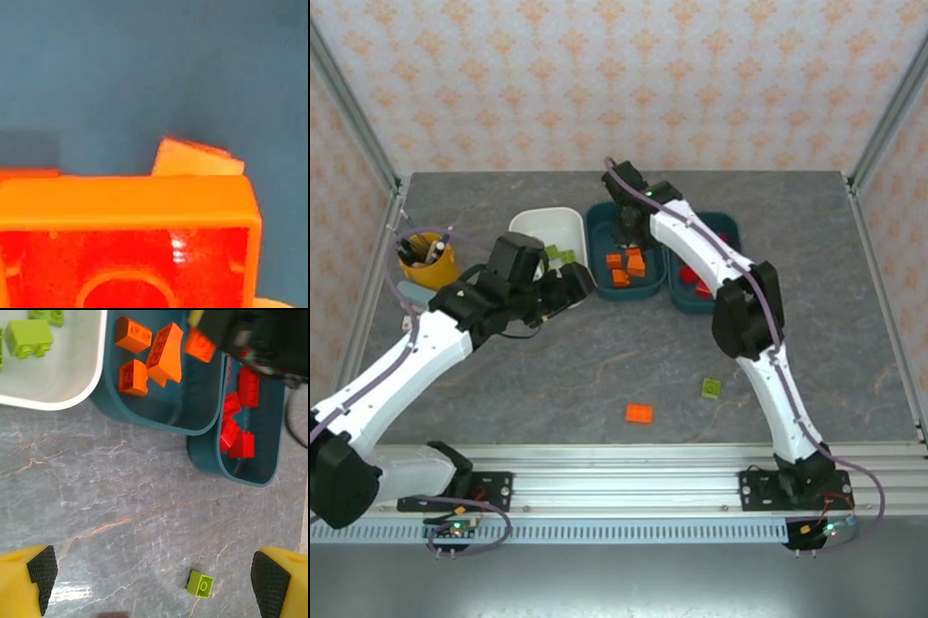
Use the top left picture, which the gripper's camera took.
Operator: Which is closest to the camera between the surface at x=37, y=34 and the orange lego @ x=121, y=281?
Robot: the orange lego @ x=121, y=281
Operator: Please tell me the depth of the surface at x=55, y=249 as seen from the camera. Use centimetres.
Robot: roughly 7.3 cm
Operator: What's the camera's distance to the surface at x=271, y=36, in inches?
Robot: roughly 6.7 in
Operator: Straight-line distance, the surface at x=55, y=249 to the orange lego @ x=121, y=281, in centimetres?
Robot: roughly 0.8 cm
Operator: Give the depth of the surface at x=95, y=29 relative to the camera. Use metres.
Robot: roughly 0.171 m
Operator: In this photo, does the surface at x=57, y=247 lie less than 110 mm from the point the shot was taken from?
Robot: yes
